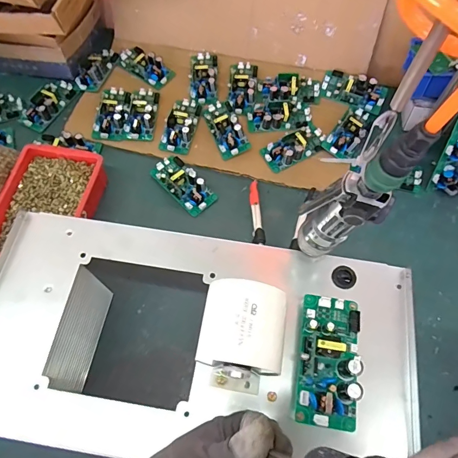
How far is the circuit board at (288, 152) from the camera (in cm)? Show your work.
Edge pixels: (265, 161), (322, 133)
Physical span ≈ 11.2 cm
Span in the image = √((322 − 265)² + (161 − 133)²) = 64 px
Focal length ≈ 370 px
Depth = focal length × physical span ÷ span in the image = 370 × 11.2 ÷ 64 = 64.8 cm
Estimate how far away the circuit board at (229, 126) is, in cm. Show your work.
Edge pixels: (213, 102), (238, 155)
Physical span ≈ 10.6 cm
Span in the image = √((238 − 213)² + (155 − 102)²) = 59 px
Depth = focal length × physical span ÷ span in the image = 370 × 10.6 ÷ 59 = 66.5 cm
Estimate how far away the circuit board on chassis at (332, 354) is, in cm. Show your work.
Edge pixels: (336, 298), (324, 427)
Physical span ≈ 12.2 cm
Span in the image = √((336 − 324)² + (427 − 298)²) = 130 px
Depth = focal length × physical span ÷ span in the image = 370 × 12.2 ÷ 130 = 34.7 cm
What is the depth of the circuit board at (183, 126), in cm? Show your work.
Edge pixels: (190, 99), (173, 153)
Physical span ≈ 10.3 cm
Span in the image = √((190 − 173)² + (153 − 99)²) = 57 px
Depth = focal length × physical span ÷ span in the image = 370 × 10.3 ÷ 57 = 66.9 cm
